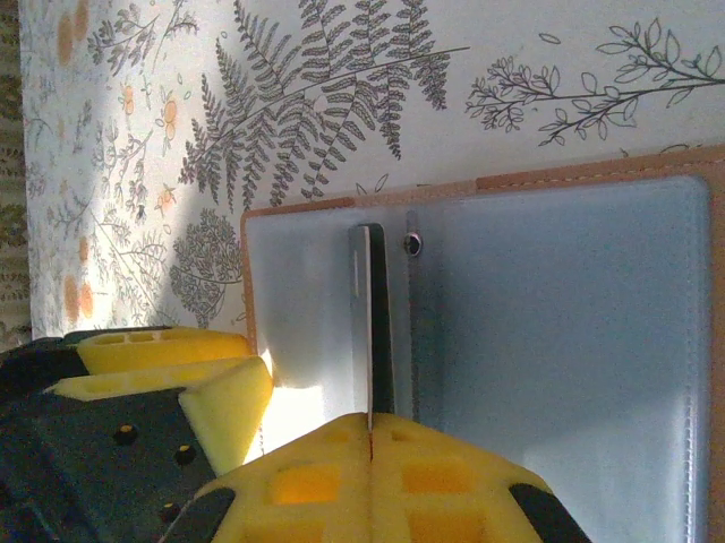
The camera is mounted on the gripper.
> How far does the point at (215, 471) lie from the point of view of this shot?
13.1 centimetres
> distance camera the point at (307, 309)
15.3 centimetres
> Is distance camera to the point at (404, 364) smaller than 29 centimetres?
yes
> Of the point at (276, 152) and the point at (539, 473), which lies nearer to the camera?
the point at (539, 473)
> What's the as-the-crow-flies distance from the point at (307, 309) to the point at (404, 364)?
4.1 centimetres
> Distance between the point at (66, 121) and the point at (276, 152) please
27.6 centimetres
